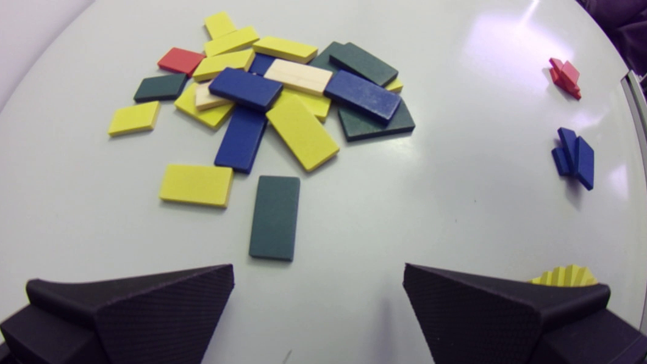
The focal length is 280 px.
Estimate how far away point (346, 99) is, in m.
0.149
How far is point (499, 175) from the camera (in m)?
0.147
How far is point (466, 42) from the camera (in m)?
0.190
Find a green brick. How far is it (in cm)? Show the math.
Position in the image: (272, 235)
Edges: (270, 259), (278, 176)
Size in pixels = √((278 - 270)² + (259 - 176)²) = 83 px
Real size ≈ 4.2 cm
Depth = focal length · real size / size in pixels = 280 · 4.2 / 83 = 14.2 cm
